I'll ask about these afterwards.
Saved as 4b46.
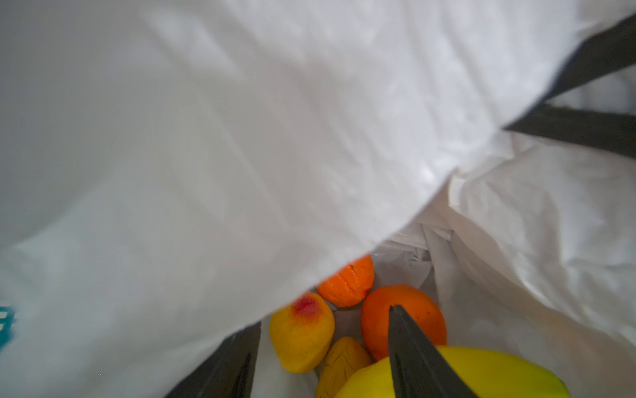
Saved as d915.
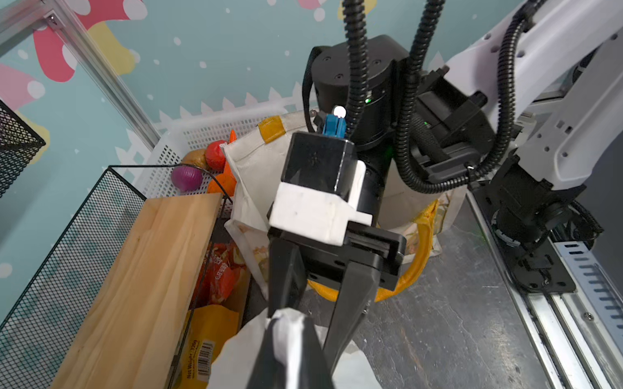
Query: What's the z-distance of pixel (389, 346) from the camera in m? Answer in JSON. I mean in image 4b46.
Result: {"answer_m": 0.090}
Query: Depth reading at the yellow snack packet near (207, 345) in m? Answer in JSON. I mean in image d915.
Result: {"answer_m": 0.381}
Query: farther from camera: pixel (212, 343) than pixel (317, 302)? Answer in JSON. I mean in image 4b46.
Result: {"answer": false}
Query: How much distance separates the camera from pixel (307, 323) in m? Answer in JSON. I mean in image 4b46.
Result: {"answer_m": 0.206}
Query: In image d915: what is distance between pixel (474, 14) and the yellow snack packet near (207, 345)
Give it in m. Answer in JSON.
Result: {"answer_m": 0.695}
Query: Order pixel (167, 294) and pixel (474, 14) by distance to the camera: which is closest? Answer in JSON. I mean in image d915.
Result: {"answer": "pixel (167, 294)"}
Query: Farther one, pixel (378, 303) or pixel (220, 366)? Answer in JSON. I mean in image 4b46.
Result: {"answer": "pixel (378, 303)"}
